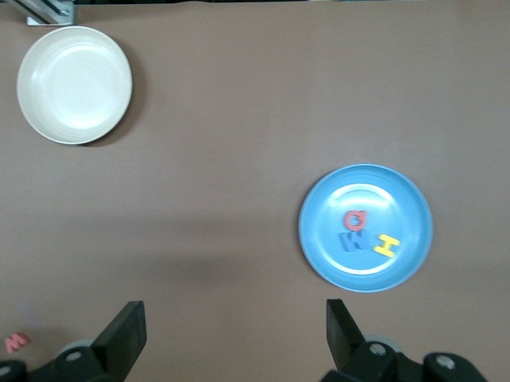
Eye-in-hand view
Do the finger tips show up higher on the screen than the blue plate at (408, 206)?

no

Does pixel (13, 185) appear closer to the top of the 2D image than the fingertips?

yes

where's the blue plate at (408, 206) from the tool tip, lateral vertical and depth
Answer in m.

0.250 to the right, 0.001 up, 0.315 forward

